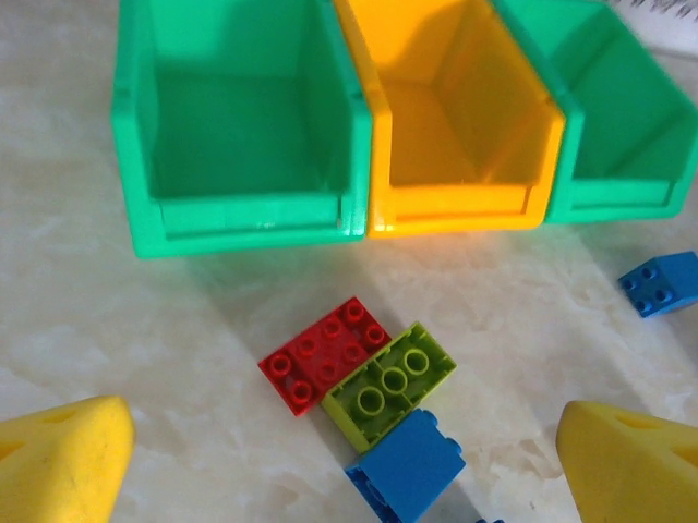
- Sweeping a ruler's edge bottom-to-top across the picture, which object does it meet first, the red lego seen at [319, 359] or the blue lego seen at [400, 476]?
- the blue lego
- Compared with the red lego seen at [319, 359], does the blue lego seen at [400, 476] have more room between it and the photo's bottom edge?
- no
